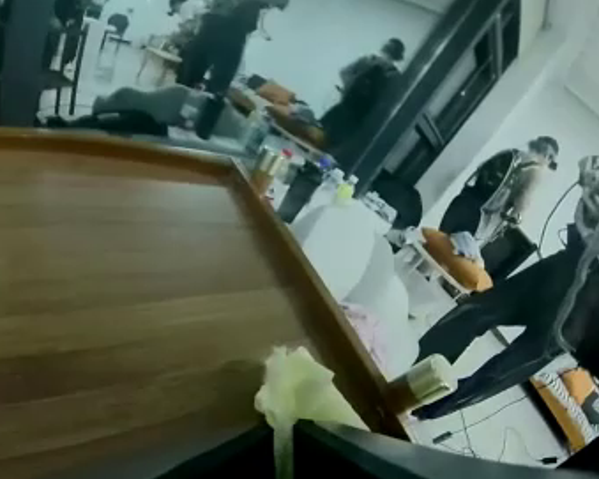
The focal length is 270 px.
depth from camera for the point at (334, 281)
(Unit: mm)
Depth: 863 millimeters.
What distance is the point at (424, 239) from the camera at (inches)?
Maybe 68 inches.
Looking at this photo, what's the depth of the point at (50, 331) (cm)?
I'd say 8 centimeters.
